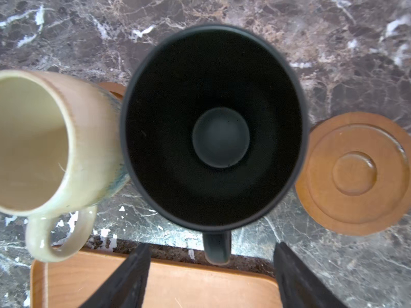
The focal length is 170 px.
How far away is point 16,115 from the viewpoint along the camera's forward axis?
13.8cm

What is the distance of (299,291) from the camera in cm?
6.6

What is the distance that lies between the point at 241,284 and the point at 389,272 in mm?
148

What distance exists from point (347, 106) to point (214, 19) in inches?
6.31

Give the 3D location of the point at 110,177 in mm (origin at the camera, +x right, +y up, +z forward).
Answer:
(-71, -16, 131)

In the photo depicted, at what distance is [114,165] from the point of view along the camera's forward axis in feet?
0.429

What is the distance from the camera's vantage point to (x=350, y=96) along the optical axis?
0.166 m

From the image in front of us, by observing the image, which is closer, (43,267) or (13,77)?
(13,77)

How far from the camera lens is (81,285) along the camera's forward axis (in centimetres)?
21.9

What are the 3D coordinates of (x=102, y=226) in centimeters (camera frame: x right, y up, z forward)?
(-12.5, -8.3, 21.5)

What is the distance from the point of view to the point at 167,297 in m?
0.201

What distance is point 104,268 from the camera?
8.37 inches

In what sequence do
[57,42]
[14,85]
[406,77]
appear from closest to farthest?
1. [14,85]
2. [406,77]
3. [57,42]

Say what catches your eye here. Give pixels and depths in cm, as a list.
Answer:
- brown coaster (357, 174): 16.1 cm
- black cup (213, 133): 17.7 cm

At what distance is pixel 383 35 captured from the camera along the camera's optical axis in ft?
0.522

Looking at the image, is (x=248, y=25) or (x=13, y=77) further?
(x=248, y=25)

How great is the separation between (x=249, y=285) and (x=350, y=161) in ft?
0.518

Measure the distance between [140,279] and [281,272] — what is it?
67 millimetres
